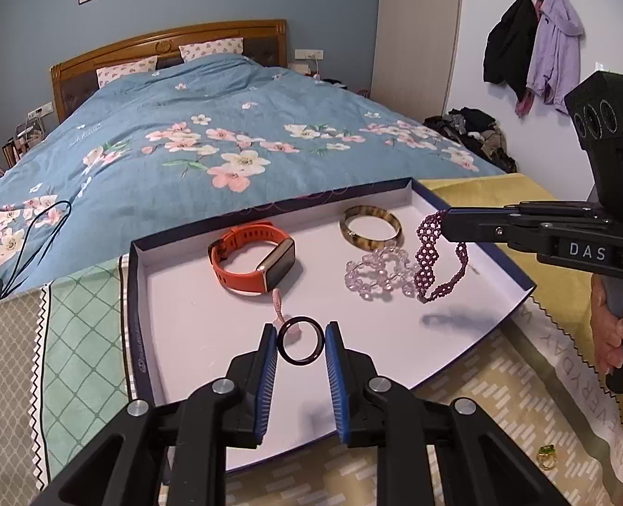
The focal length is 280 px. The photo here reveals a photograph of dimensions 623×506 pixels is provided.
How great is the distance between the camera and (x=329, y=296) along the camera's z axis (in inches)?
8.45

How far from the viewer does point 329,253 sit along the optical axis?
9.83 inches

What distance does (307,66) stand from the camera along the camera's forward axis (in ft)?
6.603

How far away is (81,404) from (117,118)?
98.7 centimetres

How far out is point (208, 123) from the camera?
0.720 meters

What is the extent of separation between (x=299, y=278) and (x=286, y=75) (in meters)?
1.709

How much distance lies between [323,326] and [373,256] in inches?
3.35

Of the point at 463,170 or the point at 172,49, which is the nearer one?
the point at 463,170

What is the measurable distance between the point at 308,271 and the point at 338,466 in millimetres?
150

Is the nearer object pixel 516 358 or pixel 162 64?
pixel 516 358

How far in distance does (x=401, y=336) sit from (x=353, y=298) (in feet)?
0.156

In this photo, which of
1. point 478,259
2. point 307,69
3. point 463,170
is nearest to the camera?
point 478,259

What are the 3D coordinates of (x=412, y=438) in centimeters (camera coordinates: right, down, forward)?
(2.6, 4.6, 5.6)

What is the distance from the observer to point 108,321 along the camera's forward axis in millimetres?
179

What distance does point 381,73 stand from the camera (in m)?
2.156

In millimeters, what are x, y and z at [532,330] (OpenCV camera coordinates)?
(204, 69, 195)

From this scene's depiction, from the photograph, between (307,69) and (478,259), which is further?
(307,69)

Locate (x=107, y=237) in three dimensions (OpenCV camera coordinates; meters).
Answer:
(-0.294, -0.024, 0.334)

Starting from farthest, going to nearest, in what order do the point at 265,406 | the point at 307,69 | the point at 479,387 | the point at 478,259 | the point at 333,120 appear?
the point at 307,69, the point at 333,120, the point at 478,259, the point at 479,387, the point at 265,406

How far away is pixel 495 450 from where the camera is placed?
48 mm

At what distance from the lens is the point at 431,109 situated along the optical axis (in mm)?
1827

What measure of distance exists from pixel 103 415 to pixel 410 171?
643 mm

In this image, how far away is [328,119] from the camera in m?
0.878
